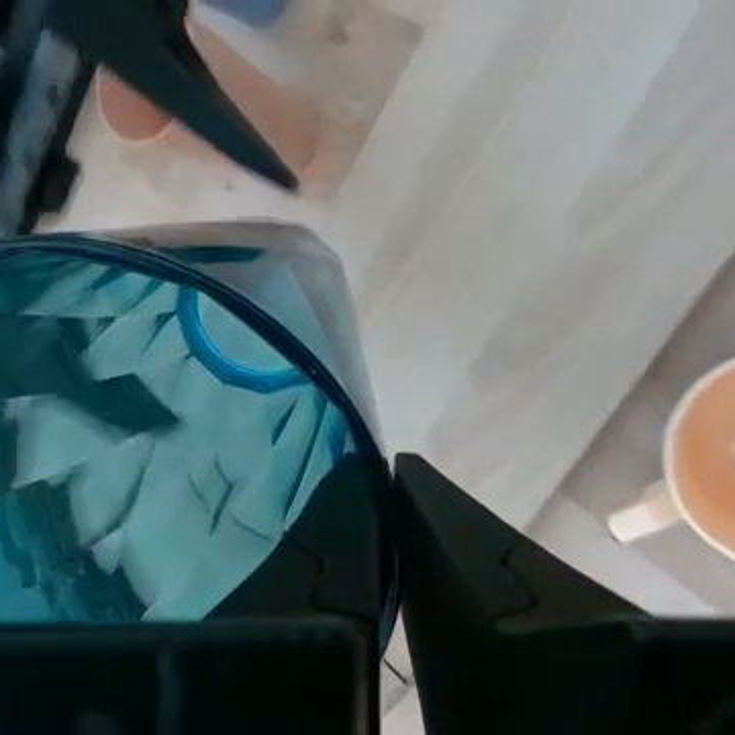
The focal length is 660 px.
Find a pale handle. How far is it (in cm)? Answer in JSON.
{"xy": [652, 513], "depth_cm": 27.4}
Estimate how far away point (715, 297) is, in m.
0.326
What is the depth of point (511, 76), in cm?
34.0
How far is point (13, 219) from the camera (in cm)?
21.5
